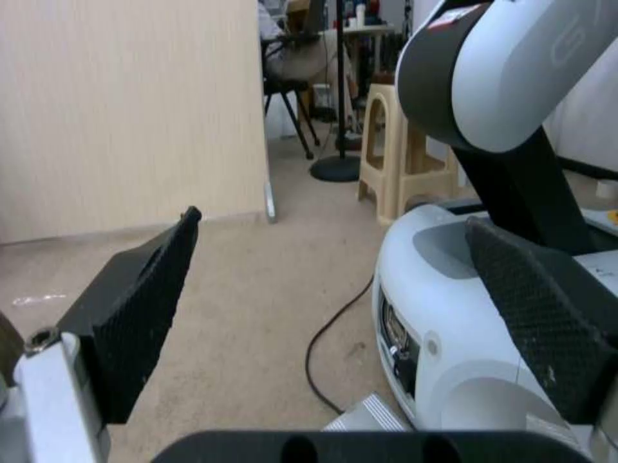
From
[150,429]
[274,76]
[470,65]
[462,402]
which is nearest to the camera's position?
[470,65]

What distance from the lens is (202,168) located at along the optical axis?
4.406 ft

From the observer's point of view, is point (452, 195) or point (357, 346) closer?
point (357, 346)

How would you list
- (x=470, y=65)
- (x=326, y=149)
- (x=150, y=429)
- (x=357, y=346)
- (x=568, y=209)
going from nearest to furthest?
1. (x=470, y=65)
2. (x=568, y=209)
3. (x=150, y=429)
4. (x=357, y=346)
5. (x=326, y=149)

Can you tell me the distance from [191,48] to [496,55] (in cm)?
118.0

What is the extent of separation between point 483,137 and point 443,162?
107.7cm

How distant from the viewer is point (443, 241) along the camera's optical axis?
581 mm

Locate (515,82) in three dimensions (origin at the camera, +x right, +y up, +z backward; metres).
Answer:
(0.230, 0.126, -0.349)

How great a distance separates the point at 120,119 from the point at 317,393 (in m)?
1.148

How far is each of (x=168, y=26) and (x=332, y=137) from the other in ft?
5.754

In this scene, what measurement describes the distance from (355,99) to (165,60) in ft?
4.782

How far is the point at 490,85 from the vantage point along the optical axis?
357 mm

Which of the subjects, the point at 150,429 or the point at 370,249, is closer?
the point at 150,429

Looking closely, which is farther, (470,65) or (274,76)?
(274,76)

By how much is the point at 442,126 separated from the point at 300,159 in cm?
181.2

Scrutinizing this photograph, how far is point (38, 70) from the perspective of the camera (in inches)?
45.39

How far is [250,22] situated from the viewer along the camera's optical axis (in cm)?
124.5

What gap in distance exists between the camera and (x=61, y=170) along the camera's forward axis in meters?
1.247

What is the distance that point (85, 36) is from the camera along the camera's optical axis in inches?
45.45

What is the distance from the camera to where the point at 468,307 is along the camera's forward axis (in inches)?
17.00

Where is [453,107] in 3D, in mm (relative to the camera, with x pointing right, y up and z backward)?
(182, 119, -399)

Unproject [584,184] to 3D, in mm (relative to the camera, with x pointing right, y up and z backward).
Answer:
(1349, 173, -1528)

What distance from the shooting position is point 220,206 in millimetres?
1396
